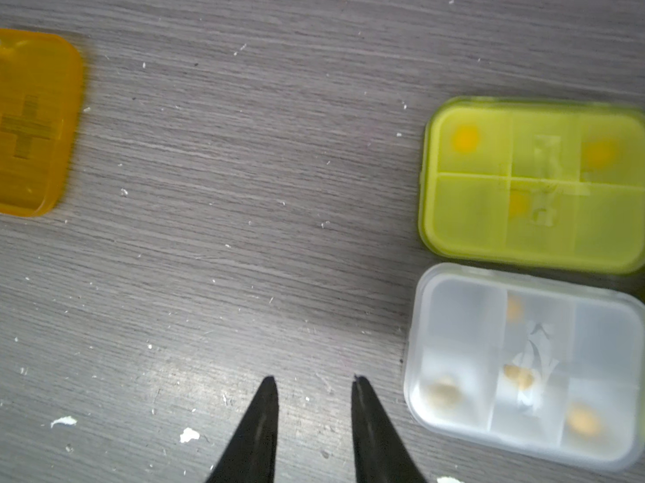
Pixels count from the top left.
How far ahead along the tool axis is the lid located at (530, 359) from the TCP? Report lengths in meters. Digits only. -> 0.024
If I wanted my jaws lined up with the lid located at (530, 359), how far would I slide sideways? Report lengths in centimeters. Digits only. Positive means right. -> 8.5
